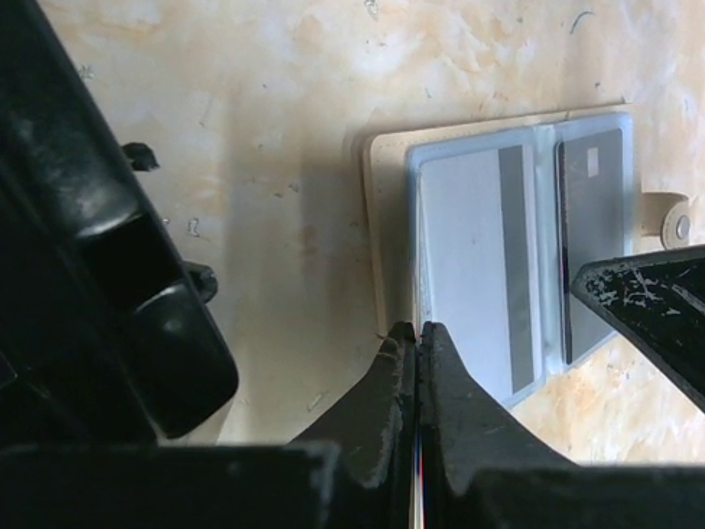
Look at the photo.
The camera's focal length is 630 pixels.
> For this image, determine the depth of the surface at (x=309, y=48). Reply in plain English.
I'd estimate 16.0 cm.
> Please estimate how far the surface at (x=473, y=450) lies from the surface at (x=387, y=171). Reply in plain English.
Roughly 11.4 cm.
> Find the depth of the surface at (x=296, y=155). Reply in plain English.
It's 16.1 cm away.
